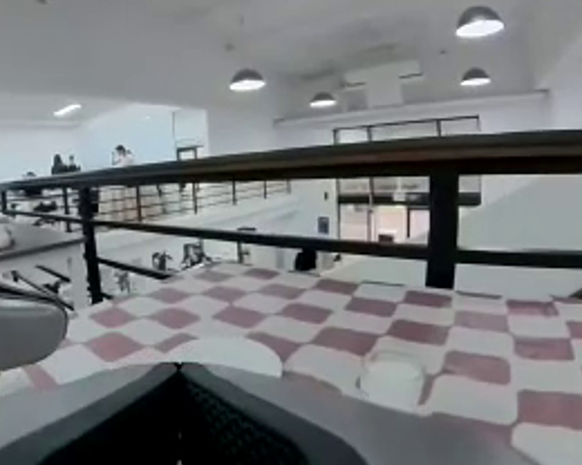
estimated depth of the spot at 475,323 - 20.9 in.
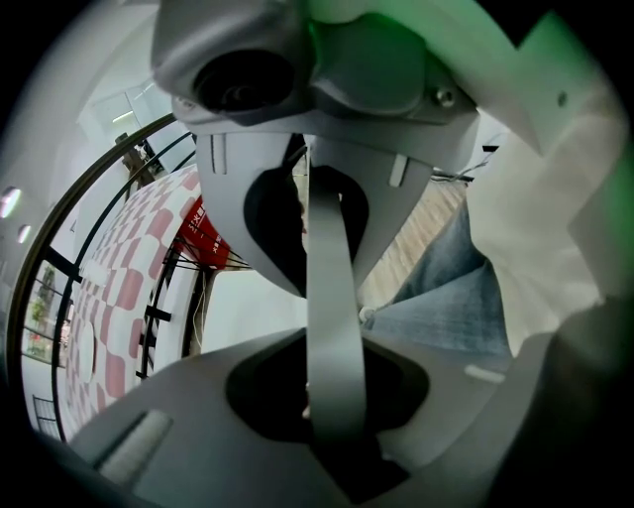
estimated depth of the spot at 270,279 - 4.2 in.
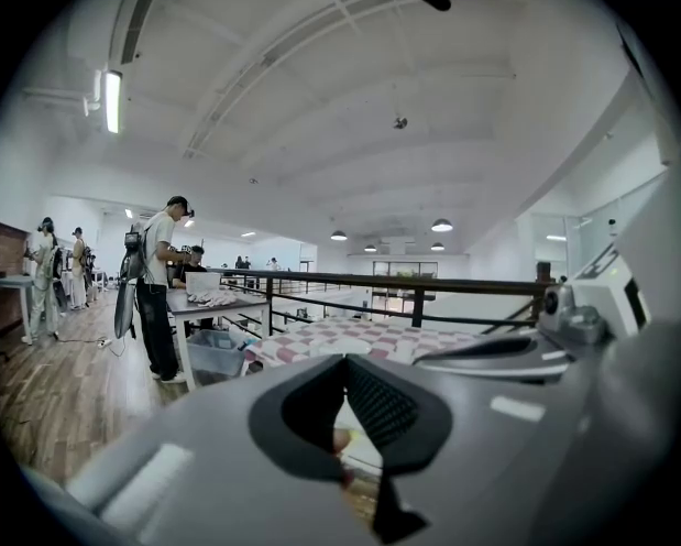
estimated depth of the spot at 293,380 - 2.6 in.
